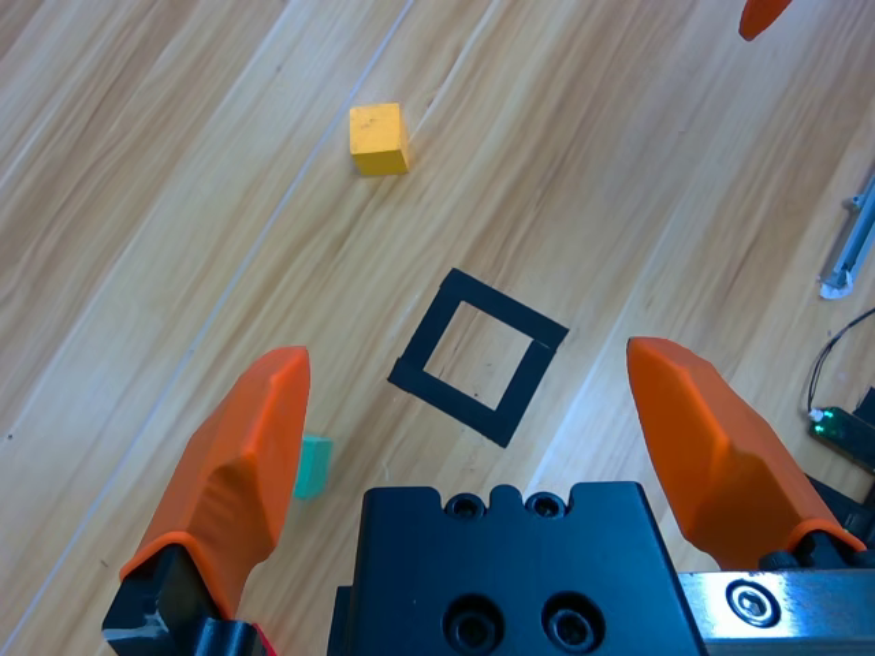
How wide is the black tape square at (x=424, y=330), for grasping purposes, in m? 0.103 m or so.
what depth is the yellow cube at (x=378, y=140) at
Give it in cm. Close to 40.8 cm.
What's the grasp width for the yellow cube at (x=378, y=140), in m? Roughly 0.043 m.
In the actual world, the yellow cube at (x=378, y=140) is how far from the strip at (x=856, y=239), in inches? About 14.2 in.
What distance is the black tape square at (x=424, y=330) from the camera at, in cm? Around 42.0 cm.
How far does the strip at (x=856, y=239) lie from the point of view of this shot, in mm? Depth: 389 mm.
